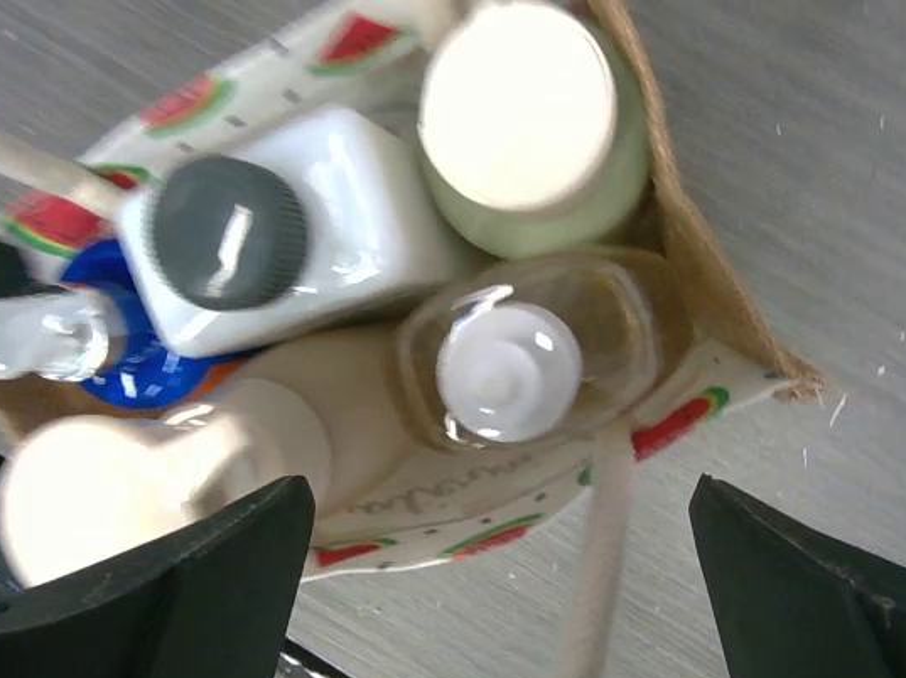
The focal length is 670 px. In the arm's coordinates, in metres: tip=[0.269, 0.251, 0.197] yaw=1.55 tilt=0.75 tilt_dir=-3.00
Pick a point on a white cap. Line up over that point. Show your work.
White cap: at (510, 371)
Spot straight below the gripper: (529, 446)
Gap right in the picture ≈ 0.004 m
Gap up in the picture ≈ 0.028 m
Picture right, in the arm's axes = (cos(yaw), sin(yaw)) = (cos(1.55), sin(1.55)) = (0.021, 1.000)
Picture up, in the arm's axes = (-sin(yaw), cos(yaw)) = (-1.000, 0.021)
Move = gap right × picture right + gap up × picture up = 0.004 × (0.021, 1.000) + 0.028 × (-1.000, 0.021) = (-0.028, 0.005) m
Target = tip + move = (0.269, 0.251) + (-0.028, 0.005) = (0.241, 0.256) m
Distance to move = √((-0.028)² + 0.005²) = 0.028 m
Lined up before the move (within 0.02 m)? 0.028 ≥ 0.02, so no
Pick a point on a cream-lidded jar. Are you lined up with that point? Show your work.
Cream-lidded jar: at (518, 102)
Spot straight below the gripper: (529, 446)
Gap right in the picture ≈ 0.002 m
Gap up in the picture ≈ 0.089 m
Picture right, in the arm's axes = (cos(yaw), sin(yaw)) = (cos(1.55), sin(1.55)) = (0.021, 1.000)
Picture up, in the arm's axes = (-sin(yaw), cos(yaw)) = (-1.000, 0.021)
Move = gap right × picture right + gap up × picture up = 0.002 × (0.021, 1.000) + 0.089 × (-1.000, 0.021) = (-0.089, 0.004) m
Target = tip + move = (0.269, 0.251) + (-0.089, 0.004) = (0.180, 0.255) m
Distance to move = √((-0.089)² + 0.004²) = 0.089 m
Lined up (within 0.02 m)? 0.089 ≥ 0.02, so no
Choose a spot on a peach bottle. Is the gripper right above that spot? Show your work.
Peach bottle: at (130, 489)
Spot straight below the gripper: (529, 446)
Gap right in the picture ≈ -0.070 m
Gap up in the picture ≈ 0.005 m (as if seen from straight overhead; perspective puts the point's pixel below the landing spot)
Picture right, in the arm's axes = (cos(yaw), sin(yaw)) = (cos(1.55), sin(1.55)) = (0.021, 1.000)
Picture up, in the arm's axes = (-sin(yaw), cos(yaw)) = (-1.000, 0.021)
Move = gap right × picture right + gap up × picture up = -0.070 × (0.021, 1.000) + 0.005 × (-1.000, 0.021) = (-0.006, -0.070) m
Target = tip + move = (0.269, 0.251) + (-0.006, -0.070) = (0.263, 0.181) m
Distance to move = √((-0.006)² + (-0.070)²) = 0.070 m
Lined up (within 0.02 m)? 0.070 ≥ 0.02, so no
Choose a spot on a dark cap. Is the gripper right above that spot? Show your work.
Dark cap: at (231, 233)
Spot straight below the gripper: (529, 446)
Gap right in the picture ≈ -0.060 m
Gap up in the picture ≈ 0.058 m
Picture right, in the arm's axes = (cos(yaw), sin(yaw)) = (cos(1.55), sin(1.55)) = (0.021, 1.000)
Picture up, in the arm's axes = (-sin(yaw), cos(yaw)) = (-1.000, 0.021)
Move = gap right × picture right + gap up × picture up = -0.060 × (0.021, 1.000) + 0.058 × (-1.000, 0.021) = (-0.059, -0.059) m
Target = tip + move = (0.269, 0.251) + (-0.059, -0.059) = (0.210, 0.192) m
Distance to move = √((-0.059)² + (-0.059)²) = 0.083 m
Lined up (within 0.02 m)? 0.083 ≥ 0.02, so no
